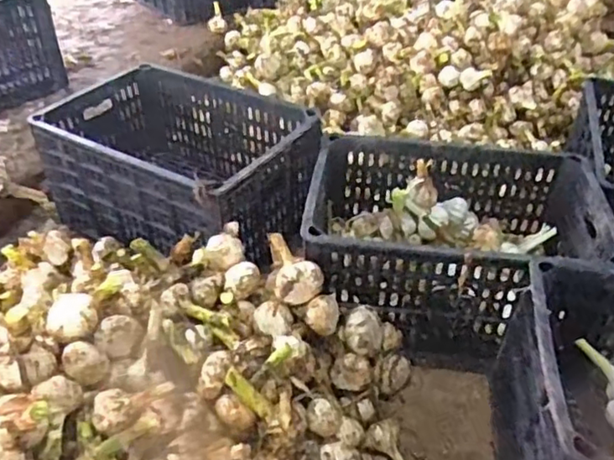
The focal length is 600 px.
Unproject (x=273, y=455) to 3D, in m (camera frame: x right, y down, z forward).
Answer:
(-0.039, 0.259, 0.691)

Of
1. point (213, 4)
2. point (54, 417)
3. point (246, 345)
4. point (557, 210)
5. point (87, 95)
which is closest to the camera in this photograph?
point (54, 417)

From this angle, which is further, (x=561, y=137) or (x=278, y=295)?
(x=561, y=137)

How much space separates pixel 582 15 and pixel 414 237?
67.0cm

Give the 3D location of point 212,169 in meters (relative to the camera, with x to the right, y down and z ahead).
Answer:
(-0.185, -0.118, 1.180)

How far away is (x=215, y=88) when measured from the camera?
1.053 metres

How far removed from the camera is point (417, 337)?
2.925 ft

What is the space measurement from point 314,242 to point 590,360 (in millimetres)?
390

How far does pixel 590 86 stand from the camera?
1.041 m

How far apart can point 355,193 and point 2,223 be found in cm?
59.7

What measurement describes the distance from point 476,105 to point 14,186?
885mm

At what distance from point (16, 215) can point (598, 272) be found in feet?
2.967

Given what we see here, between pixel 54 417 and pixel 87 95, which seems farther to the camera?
pixel 87 95

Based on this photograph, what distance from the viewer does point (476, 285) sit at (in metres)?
0.808

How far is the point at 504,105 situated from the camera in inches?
46.97

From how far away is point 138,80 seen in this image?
111.5 cm

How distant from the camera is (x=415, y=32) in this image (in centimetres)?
127.8

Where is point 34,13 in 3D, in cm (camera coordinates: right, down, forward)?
(-51.2, -40.8, 113.1)

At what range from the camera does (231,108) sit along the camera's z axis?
1.061 m

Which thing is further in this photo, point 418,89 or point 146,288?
point 418,89

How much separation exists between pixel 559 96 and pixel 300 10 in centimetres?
60.7

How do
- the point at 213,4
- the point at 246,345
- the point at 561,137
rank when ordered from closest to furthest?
the point at 246,345 → the point at 561,137 → the point at 213,4

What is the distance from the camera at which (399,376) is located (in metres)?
0.822
